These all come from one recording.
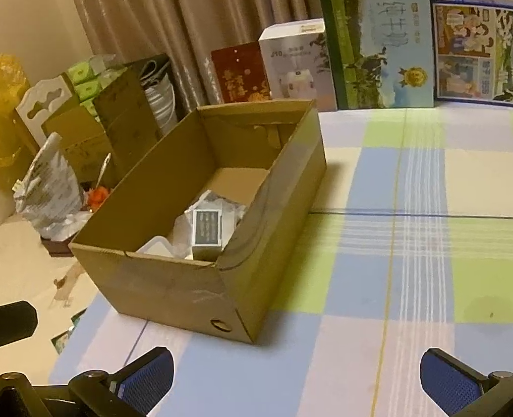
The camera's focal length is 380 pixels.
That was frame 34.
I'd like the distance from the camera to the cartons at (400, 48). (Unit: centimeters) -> About 65 cm
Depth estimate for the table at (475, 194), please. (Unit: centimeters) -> About 49 cm
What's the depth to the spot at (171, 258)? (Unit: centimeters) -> About 34 cm
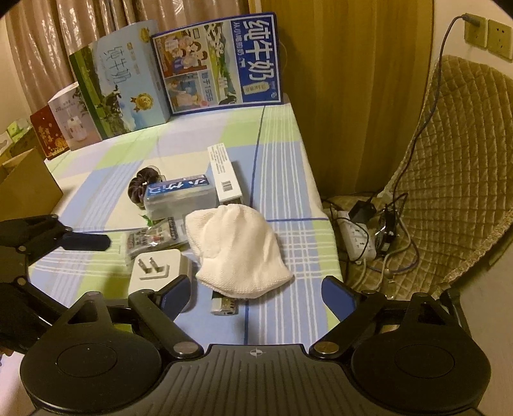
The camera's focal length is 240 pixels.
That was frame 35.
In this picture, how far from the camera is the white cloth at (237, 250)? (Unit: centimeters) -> About 21 cm
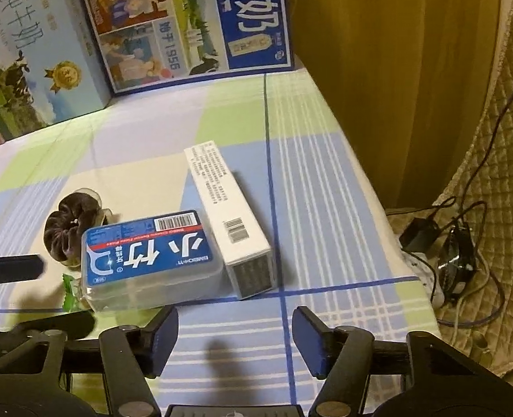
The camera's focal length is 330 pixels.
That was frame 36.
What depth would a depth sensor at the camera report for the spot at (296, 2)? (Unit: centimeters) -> About 48 cm
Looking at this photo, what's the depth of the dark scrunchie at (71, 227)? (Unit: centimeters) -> About 23 cm
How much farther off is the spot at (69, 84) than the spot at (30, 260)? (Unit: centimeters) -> About 23 cm
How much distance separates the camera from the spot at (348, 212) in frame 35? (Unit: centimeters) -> About 65 cm
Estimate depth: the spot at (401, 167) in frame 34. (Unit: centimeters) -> About 58 cm
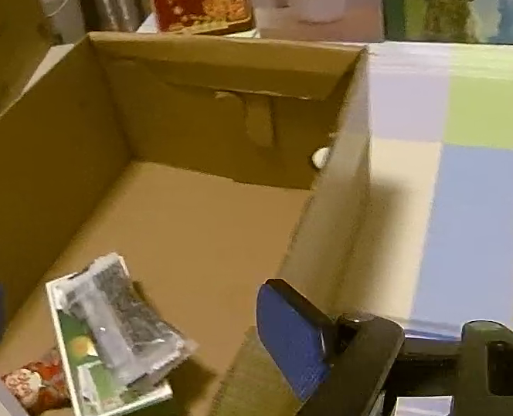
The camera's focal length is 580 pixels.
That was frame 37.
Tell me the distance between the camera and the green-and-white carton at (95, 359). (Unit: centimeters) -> About 33 cm
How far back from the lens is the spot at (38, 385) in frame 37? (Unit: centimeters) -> About 33 cm
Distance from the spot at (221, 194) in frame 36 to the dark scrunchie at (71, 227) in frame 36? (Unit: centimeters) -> About 12 cm
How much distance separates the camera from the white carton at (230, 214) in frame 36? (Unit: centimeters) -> About 21 cm
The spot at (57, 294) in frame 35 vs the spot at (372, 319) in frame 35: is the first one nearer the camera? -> No
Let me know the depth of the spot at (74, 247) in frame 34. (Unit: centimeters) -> About 41 cm
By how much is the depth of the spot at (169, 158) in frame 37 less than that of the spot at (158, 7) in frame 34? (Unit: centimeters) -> 111 cm
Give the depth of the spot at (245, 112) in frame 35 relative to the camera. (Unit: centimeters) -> About 51 cm
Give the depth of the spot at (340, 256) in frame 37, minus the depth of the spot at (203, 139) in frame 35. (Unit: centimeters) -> -9 cm
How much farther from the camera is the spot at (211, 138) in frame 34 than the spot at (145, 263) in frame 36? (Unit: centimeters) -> 48 cm
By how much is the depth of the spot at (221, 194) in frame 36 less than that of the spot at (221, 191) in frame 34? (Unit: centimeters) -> 43 cm
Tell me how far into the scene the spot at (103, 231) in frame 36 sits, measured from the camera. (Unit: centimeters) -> About 20 cm
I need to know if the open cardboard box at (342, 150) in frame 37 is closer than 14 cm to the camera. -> No
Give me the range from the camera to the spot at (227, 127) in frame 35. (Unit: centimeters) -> About 47 cm
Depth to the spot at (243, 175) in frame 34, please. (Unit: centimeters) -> About 67 cm
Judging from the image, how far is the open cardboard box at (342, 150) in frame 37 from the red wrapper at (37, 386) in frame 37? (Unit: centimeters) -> About 23 cm
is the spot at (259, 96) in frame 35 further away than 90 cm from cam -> No
